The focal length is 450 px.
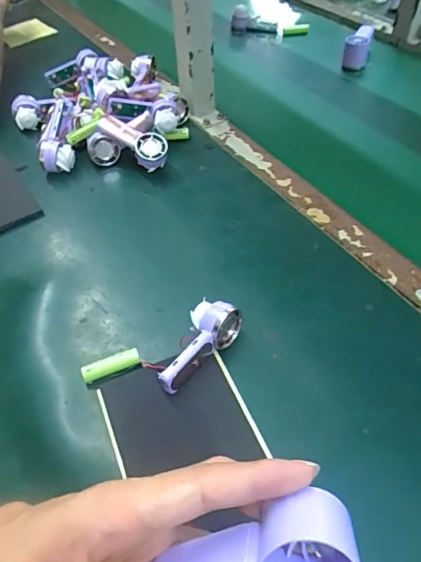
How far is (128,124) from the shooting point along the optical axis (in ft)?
2.005

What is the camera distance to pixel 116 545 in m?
0.184

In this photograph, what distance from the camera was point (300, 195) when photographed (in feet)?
1.796

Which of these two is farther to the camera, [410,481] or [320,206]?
[320,206]

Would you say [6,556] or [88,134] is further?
[88,134]

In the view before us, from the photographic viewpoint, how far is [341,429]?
14.07 inches

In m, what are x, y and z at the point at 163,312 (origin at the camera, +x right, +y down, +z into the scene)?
(-0.046, 0.031, 0.439)

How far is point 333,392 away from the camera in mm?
378

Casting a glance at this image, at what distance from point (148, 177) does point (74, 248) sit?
15.2 cm

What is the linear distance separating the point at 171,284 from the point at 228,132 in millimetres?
298

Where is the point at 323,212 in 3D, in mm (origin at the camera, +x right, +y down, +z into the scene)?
(131, -80, 524)

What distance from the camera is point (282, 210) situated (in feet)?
1.764

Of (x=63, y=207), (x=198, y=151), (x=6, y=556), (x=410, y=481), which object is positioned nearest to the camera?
(x=6, y=556)

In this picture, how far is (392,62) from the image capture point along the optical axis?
804 mm

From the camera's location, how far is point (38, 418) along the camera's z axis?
0.372 m

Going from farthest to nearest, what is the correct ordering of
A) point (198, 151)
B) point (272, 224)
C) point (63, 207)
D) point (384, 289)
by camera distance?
1. point (198, 151)
2. point (63, 207)
3. point (272, 224)
4. point (384, 289)

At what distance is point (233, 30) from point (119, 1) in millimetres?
374

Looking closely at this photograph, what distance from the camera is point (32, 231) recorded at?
0.542 meters

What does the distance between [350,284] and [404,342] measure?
7.8 centimetres

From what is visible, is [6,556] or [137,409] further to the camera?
[137,409]

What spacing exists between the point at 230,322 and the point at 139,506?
22.7cm

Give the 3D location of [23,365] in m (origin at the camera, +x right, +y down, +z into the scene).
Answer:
(-0.168, 0.076, 0.404)

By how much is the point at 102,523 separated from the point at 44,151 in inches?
20.41
